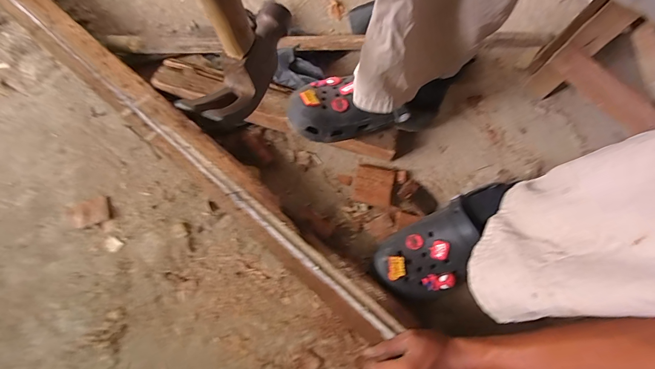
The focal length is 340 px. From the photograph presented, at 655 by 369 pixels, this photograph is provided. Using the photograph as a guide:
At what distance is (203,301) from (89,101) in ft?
1.278

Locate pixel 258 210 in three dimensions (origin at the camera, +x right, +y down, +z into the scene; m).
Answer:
(-0.097, 0.037, 0.479)

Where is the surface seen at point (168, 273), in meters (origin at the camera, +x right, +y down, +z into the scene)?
(-0.235, 0.131, 0.500)

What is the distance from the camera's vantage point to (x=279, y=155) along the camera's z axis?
0.561 meters

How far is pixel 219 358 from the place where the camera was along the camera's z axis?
1.539ft

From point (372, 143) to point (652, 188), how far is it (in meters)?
0.352

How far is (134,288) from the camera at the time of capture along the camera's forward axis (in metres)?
0.491

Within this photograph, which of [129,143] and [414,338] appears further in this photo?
[129,143]

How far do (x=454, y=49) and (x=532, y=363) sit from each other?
33.5cm

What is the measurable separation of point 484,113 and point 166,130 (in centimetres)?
53.0

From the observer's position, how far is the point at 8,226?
1.674 ft

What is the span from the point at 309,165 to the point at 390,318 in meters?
0.262

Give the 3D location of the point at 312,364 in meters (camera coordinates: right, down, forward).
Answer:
(-0.020, 0.251, 0.471)

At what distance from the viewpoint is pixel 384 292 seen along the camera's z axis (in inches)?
18.06

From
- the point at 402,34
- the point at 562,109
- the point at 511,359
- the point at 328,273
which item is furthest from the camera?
the point at 562,109

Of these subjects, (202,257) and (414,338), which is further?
(202,257)

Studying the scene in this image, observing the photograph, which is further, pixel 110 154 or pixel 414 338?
pixel 110 154

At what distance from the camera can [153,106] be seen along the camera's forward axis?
1.696 ft

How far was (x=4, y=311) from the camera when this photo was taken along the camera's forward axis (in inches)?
18.79

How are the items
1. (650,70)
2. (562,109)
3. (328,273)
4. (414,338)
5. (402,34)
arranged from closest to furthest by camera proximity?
1. (402,34)
2. (414,338)
3. (328,273)
4. (650,70)
5. (562,109)

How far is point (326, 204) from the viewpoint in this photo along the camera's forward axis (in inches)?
21.23

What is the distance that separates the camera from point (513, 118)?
59.6cm

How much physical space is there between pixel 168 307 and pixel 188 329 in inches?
1.75
